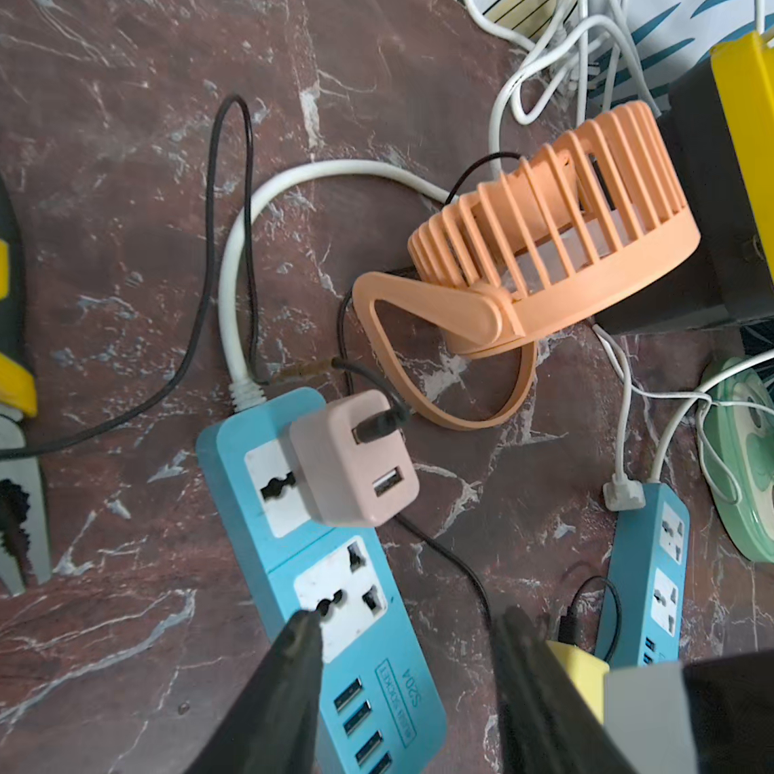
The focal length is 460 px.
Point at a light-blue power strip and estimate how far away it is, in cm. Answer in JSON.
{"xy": [649, 551], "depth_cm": 33.4}
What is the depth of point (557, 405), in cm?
35.1
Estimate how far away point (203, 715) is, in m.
0.175
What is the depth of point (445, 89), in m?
0.346
